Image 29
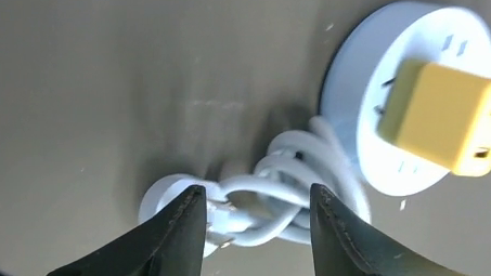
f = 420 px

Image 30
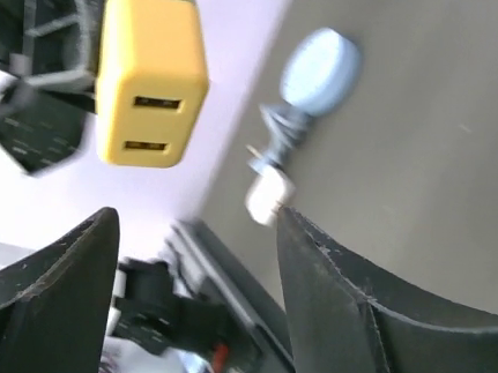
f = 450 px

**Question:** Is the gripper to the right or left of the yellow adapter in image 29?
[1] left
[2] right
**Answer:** 1

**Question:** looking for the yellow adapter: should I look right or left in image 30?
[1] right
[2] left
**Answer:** 2

